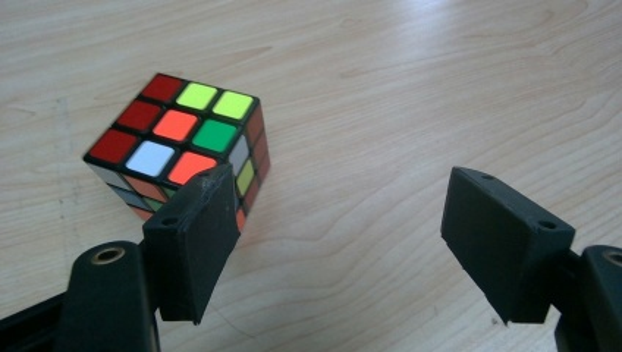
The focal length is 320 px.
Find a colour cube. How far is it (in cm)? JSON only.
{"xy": [187, 128], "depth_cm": 13.6}
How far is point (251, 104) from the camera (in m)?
0.144
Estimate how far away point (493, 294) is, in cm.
7.8
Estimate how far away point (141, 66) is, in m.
0.239
